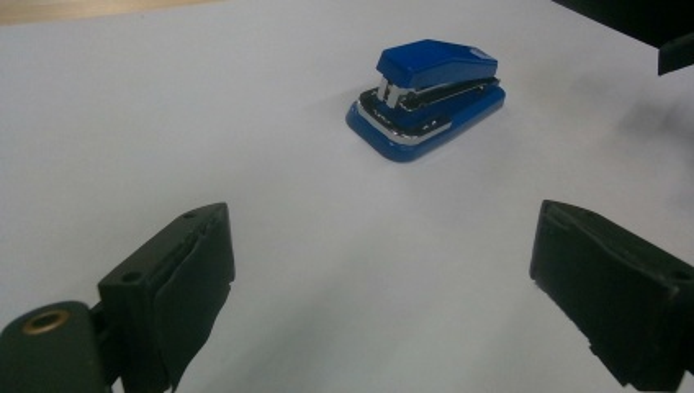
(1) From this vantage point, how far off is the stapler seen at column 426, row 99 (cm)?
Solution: 23 cm.
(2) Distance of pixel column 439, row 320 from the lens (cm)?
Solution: 16 cm.
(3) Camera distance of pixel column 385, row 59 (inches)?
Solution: 8 in.
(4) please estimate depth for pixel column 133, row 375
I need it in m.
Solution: 0.06 m.
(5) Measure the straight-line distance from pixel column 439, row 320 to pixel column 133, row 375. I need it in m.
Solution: 0.13 m.
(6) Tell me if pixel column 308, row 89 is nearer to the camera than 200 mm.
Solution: No.
